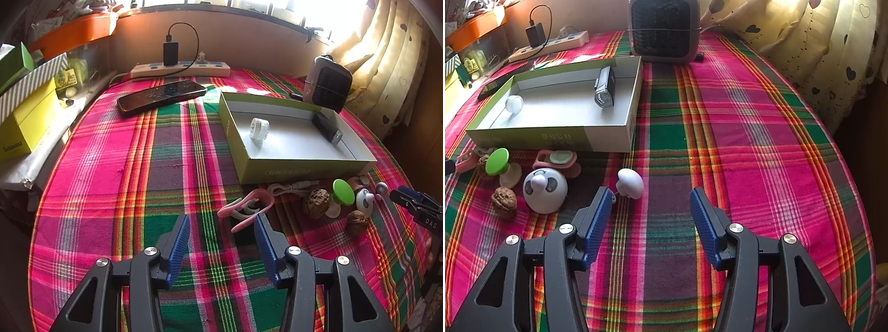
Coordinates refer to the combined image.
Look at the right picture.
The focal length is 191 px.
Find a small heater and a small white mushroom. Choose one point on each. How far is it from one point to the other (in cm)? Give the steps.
Small heater: at (665, 26), depth: about 25.2 cm
Small white mushroom: at (630, 182), depth: about 13.6 cm
Difference in the image plane: about 21.2 cm
Depth difference = 25.2 - 13.6 = 11.6 cm
Total distance = sqrt(difference in the image plane^2 + depth difference^2) = sqrt(21.2^2 + 11.6^2) = 24.2 cm
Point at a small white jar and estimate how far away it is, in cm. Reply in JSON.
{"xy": [514, 103], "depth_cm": 22.9}
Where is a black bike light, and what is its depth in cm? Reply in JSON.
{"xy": [605, 87], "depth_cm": 21.1}
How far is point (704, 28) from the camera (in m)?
0.47
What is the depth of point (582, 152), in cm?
18.6
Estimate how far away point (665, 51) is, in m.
0.28
